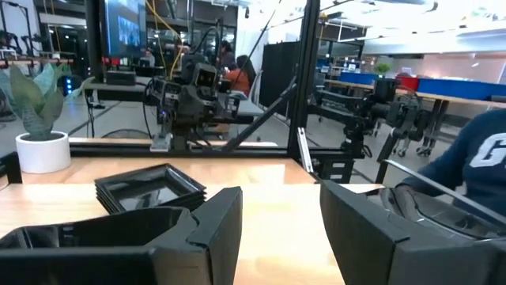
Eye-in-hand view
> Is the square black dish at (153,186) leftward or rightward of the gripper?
left
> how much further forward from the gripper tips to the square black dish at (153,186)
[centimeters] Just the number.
9.7
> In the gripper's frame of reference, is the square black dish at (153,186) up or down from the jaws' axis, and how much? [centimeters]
down by 5.3
